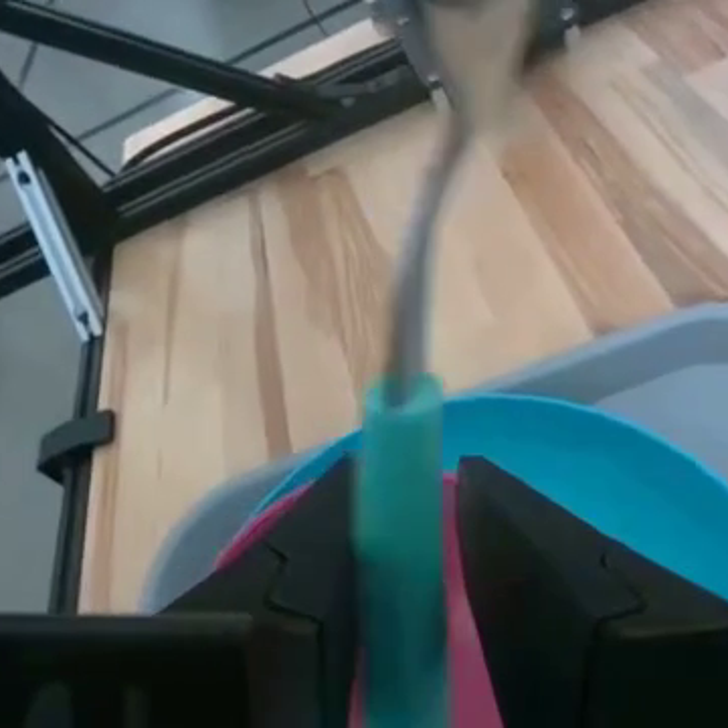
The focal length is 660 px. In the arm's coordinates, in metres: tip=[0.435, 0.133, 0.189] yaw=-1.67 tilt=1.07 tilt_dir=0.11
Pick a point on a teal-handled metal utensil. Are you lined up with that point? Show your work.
Teal-handled metal utensil: pixel (397, 486)
Going straight down, the gripper lands at: (558, 711)
Error right in the image ≈ 0.006 m (as if seen from straight overhead; perspective puts the point's pixel left of the landing spot)
Error up in the image ≈ -0.016 m (as if seen from straight overhead; perspective puts the point's pixel above the landing spot)
Image right, in the arm's axes = (cos(yaw), sin(yaw)) = (cos(-1.67), sin(-1.67)) = (-0.099, -0.995)
Image up, in the arm's axes = (-sin(yaw), cos(yaw)) = (0.995, -0.099)
Move = error right × image right + error up × image up = 0.006 × (-0.099, -0.995) + (-0.016) × (0.995, -0.099) = (-0.017, -0.004) m
New position = tip + move = (0.435, 0.133) + (-0.017, -0.004) = (0.418, 0.129) m
Distance to move = √((-0.017)² + (-0.004)²) = 0.017 m
Lined up (within 0.02 m)? 0.017 < 0.02, so yes
